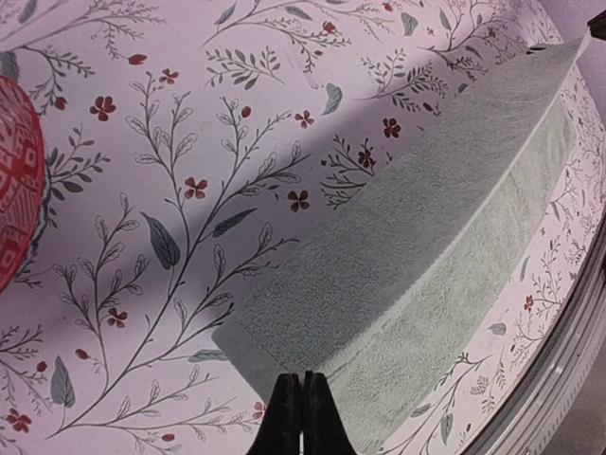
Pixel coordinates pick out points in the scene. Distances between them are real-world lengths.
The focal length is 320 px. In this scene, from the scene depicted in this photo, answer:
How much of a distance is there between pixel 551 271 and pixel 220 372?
1.147ft

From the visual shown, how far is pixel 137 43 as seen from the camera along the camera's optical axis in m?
0.173

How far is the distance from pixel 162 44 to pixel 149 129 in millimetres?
63

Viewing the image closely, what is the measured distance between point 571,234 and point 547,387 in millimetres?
191

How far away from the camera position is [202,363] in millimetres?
168

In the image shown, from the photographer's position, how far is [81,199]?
156 millimetres

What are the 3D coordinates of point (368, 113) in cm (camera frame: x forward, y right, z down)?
(22.1, 5.0, -7.9)

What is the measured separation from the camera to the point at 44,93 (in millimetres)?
150

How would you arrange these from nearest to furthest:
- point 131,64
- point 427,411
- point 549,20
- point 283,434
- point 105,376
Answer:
point 283,434
point 105,376
point 131,64
point 427,411
point 549,20

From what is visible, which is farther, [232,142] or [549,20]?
[549,20]

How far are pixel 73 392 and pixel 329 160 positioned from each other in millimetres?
218

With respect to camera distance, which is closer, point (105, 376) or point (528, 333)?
point (105, 376)

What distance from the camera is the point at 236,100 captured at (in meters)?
0.191

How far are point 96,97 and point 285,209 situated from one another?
14.0cm

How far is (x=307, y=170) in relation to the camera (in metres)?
0.201

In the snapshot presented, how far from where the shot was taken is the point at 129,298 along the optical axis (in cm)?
16.0

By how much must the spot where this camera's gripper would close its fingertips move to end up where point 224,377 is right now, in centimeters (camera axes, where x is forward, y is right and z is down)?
(7.7, -4.4, 3.9)

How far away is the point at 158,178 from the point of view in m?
0.172

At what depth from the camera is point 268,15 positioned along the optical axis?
8.05 inches

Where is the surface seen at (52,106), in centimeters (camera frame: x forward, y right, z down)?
(15.2, -15.4, -7.3)

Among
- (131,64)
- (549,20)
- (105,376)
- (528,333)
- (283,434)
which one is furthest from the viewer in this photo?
(549,20)

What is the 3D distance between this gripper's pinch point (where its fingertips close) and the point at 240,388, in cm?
9.9

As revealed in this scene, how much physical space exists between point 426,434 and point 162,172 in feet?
0.902

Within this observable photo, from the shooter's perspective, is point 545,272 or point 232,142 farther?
point 545,272

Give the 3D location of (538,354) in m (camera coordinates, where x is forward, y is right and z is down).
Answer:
(0.271, 0.265, 0.146)

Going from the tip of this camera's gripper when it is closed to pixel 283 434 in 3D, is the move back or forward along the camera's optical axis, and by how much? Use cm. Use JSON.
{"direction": "back", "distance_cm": 3.2}

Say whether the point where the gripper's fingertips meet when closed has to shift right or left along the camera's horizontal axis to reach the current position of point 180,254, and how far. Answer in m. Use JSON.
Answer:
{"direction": "left", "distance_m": 0.067}
